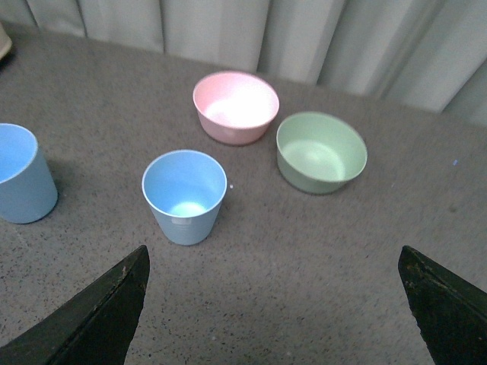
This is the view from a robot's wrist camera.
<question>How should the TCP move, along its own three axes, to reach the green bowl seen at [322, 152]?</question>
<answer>10.3 centimeters right / 10.7 centimeters down / 32.7 centimeters forward.</answer>
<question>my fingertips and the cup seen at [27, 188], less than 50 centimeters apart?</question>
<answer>Yep.</answer>
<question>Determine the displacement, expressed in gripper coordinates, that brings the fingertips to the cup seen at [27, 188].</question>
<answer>21.0 centimeters left / 7.2 centimeters down / 16.4 centimeters forward.</answer>
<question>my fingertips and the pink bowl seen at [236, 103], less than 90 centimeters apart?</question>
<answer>Yep.</answer>
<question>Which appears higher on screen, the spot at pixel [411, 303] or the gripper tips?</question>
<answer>The gripper tips.</answer>
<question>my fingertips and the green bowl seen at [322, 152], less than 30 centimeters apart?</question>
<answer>Nope.</answer>
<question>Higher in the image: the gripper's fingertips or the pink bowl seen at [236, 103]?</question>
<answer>The pink bowl seen at [236, 103].</answer>
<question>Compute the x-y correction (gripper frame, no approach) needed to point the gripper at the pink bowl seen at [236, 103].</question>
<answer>2.2 centimeters left / 5.5 centimeters down.</answer>
